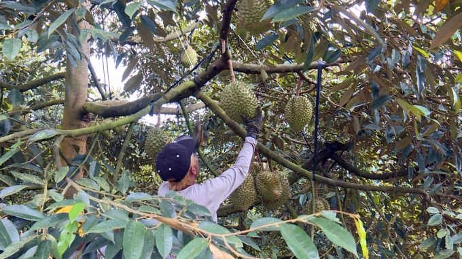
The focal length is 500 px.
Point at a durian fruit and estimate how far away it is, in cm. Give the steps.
Pixel: (238, 101)
Edge pixels: (227, 84), (250, 118)
Apparent size = sqrt((250 - 227)**2 + (118 - 84)**2) = 41 px
Physical size ~ 21.5 cm
Depth = focal length * physical size / apparent size = 500 * 21.5 / 41 = 262.2 cm
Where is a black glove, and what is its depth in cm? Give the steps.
Pixel: (253, 123)
Edge pixels: (250, 136), (258, 106)
Apparent size = sqrt((258 - 250)**2 + (136 - 106)**2) = 31 px
Physical size ~ 16.8 cm
Depth = focal length * physical size / apparent size = 500 * 16.8 / 31 = 271.0 cm
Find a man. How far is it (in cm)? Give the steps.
Pixel: (188, 169)
Edge pixels: (158, 190), (253, 150)
Apparent size = sqrt((253 - 158)**2 + (190 - 150)**2) = 103 px
Physical size ~ 51.0 cm
Depth = focal length * physical size / apparent size = 500 * 51.0 / 103 = 247.6 cm
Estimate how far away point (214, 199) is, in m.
2.474
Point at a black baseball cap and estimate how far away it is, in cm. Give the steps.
Pixel: (175, 158)
Edge pixels: (162, 179), (189, 136)
Apparent size = sqrt((189 - 162)**2 + (179 - 136)**2) = 51 px
Physical size ~ 24.5 cm
Depth = focal length * physical size / apparent size = 500 * 24.5 / 51 = 240.2 cm
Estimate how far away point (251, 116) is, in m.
2.717
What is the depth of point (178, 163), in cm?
240.3
